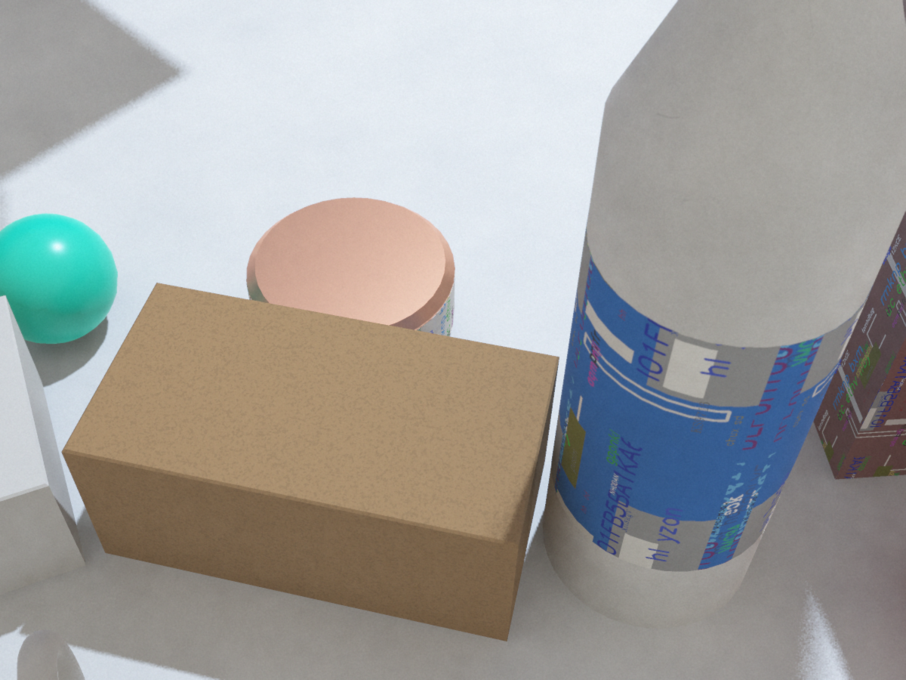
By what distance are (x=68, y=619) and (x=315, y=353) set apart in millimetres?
126

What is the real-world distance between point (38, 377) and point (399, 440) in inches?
6.79

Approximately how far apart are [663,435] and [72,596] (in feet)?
0.72

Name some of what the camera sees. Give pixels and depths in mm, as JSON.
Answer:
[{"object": "can", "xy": [358, 264], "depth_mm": 446}, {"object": "box", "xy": [319, 456], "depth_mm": 349}]

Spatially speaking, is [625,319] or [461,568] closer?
[625,319]

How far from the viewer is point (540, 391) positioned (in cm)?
36.8

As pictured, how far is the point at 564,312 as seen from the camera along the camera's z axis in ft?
1.57

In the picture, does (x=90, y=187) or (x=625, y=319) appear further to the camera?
(x=90, y=187)

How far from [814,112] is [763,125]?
10 mm

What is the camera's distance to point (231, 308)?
0.39 m

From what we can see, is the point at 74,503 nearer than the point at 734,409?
No

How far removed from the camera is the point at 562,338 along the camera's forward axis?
469mm

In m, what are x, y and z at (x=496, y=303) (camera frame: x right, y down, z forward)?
(0.019, -0.016, 0.482)

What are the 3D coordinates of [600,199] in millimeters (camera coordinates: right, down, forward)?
(37, -35, 274)

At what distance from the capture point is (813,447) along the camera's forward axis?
43.4 cm

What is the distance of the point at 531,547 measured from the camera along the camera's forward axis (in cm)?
40.3

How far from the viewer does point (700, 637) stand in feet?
1.25

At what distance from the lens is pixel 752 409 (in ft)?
0.95
